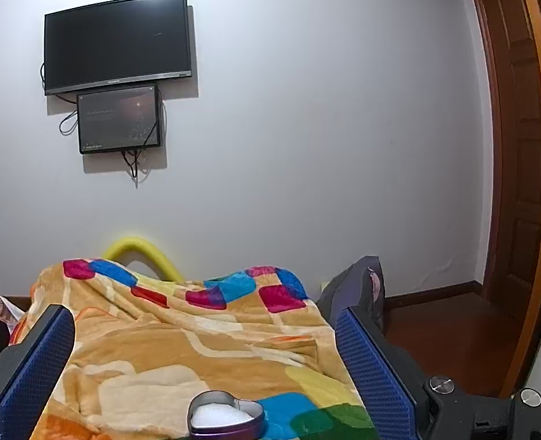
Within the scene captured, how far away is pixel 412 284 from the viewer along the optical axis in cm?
196.5

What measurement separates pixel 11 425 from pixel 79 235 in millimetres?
1756

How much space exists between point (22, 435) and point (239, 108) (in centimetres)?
164.3

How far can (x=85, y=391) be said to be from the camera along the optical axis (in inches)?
17.67

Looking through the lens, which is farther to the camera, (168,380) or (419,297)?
(419,297)

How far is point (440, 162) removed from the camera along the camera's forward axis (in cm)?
183.9

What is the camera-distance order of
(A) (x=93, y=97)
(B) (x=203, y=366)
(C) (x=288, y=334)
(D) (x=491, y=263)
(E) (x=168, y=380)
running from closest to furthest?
(E) (x=168, y=380) < (B) (x=203, y=366) < (C) (x=288, y=334) < (A) (x=93, y=97) < (D) (x=491, y=263)

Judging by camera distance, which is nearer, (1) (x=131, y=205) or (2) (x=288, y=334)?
(2) (x=288, y=334)

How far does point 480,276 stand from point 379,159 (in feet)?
3.562

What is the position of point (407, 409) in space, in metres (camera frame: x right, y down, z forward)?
(0.039, 0.050, 0.081)

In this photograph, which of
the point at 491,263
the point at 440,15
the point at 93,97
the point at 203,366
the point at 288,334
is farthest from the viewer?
the point at 491,263

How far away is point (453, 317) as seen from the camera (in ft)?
5.894

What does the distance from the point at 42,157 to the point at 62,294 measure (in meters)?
1.024

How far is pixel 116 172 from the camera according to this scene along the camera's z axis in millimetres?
1559

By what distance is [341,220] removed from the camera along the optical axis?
179.2 cm

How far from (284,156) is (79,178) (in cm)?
100.0

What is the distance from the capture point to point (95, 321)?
726mm

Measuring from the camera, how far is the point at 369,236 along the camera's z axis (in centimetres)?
184.2

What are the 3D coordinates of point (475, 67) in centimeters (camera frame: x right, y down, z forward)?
(131.0, -90.1, 178.3)

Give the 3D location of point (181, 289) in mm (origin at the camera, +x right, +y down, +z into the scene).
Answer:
(-264, 210, 1031)

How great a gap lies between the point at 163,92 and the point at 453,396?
5.481ft

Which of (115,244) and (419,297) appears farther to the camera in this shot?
(419,297)

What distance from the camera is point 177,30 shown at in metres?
1.414
